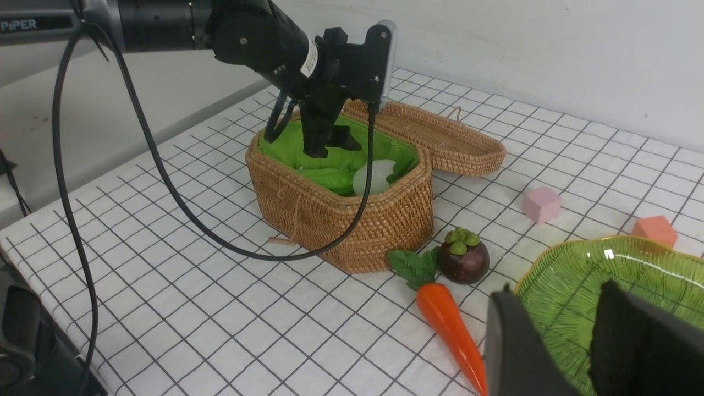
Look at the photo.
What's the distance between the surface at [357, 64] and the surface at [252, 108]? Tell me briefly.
Roughly 625 millimeters.
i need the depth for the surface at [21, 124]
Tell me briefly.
Looks like 1143 millimeters.
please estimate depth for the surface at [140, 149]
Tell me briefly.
1031 millimeters from the camera.
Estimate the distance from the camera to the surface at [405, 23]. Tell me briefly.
Looks like 1052 millimeters.
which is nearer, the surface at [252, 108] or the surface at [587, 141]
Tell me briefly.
Should be the surface at [587, 141].
